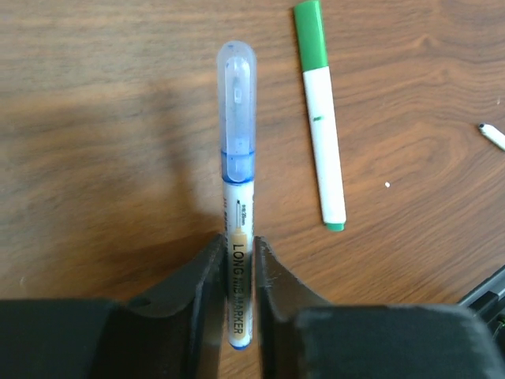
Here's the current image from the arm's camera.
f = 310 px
The distance separating the translucent blue-tinted pen cap at [235, 57] and the white pen at [490, 132] is roughly 28 cm.
A gripper closing on the translucent blue-tinted pen cap at [235, 57] needs an opening of about 1 cm.
The longest side of the translucent blue-tinted pen cap at [235, 57] is approximately 4 cm.
The camera sees the translucent blue-tinted pen cap at [235, 57] at a depth of 9 cm.
